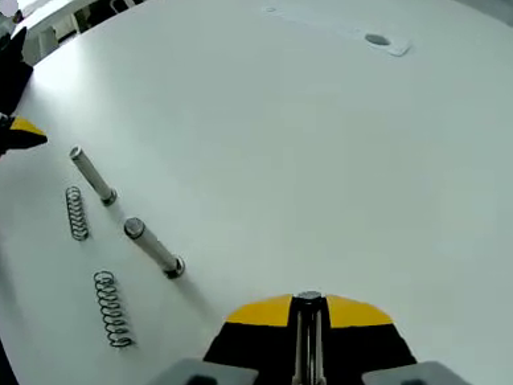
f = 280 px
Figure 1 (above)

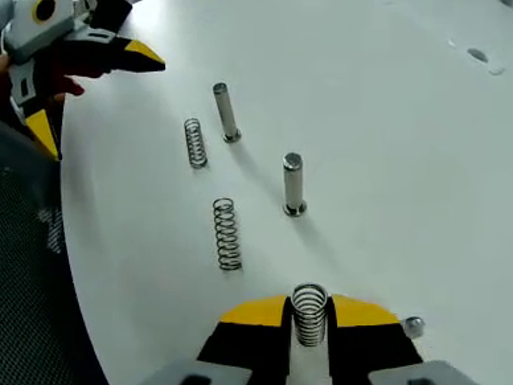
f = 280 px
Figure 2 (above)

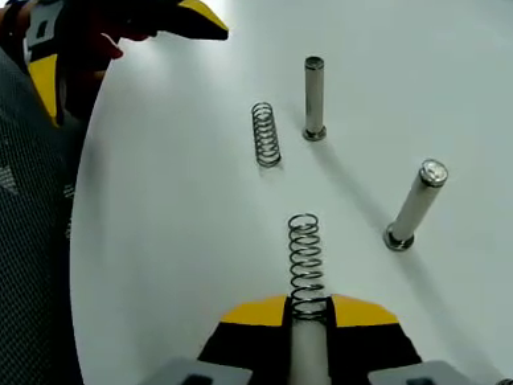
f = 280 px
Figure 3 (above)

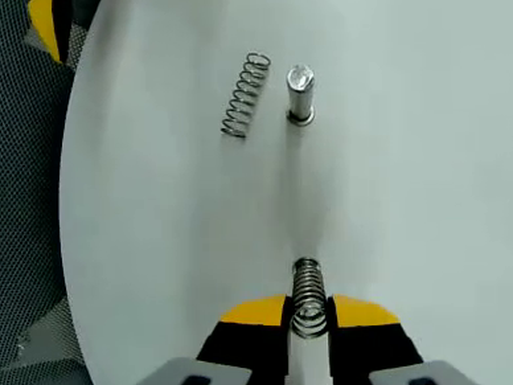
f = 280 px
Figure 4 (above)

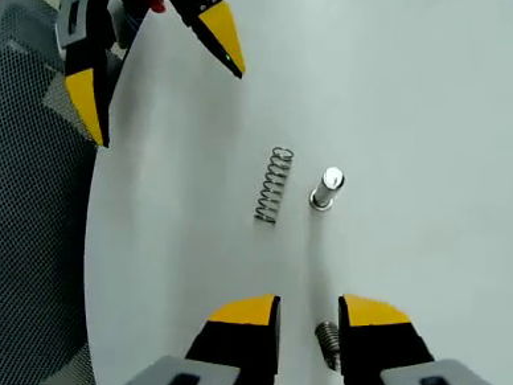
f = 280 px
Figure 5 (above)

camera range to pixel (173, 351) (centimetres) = 18.2
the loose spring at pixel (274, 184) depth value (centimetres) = 19.9
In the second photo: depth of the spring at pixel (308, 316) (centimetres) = 11.2
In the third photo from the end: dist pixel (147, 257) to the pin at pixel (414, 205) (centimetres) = 14.3
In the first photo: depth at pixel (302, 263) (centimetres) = 17.2
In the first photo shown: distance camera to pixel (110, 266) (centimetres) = 18.5
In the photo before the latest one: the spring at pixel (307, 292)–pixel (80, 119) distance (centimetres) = 20.2
